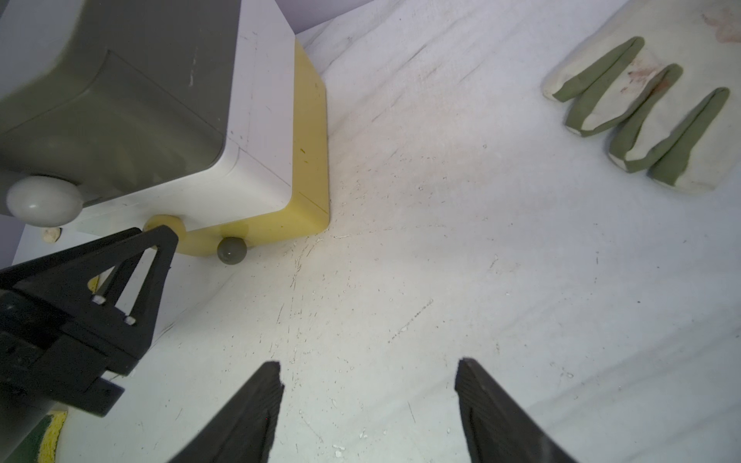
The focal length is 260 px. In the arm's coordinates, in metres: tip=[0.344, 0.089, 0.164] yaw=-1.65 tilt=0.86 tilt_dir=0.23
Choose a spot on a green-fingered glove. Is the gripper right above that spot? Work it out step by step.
Green-fingered glove: pixel (652, 78)
Where the gripper would land: (423, 347)
Offset right in the image ≈ 0.206 m
Offset up in the image ≈ 0.201 m
Image right, in the arm's axes = (cos(yaw), sin(yaw)) = (cos(-1.65), sin(-1.65)) = (-0.079, -0.997)
Image up, in the arm's axes = (-sin(yaw), cos(yaw)) = (0.997, -0.079)
Move = offset right × image right + offset up × image up = 0.206 × (-0.079, -0.997) + 0.201 × (0.997, -0.079) = (0.184, -0.221) m
Target = tip + move = (0.344, 0.089) + (0.184, -0.221) = (0.528, -0.132) m
Length of the move = √(0.184² + (-0.221)²) = 0.288 m
Lined up (within 0.02 m)? 0.288 ≥ 0.02, so no
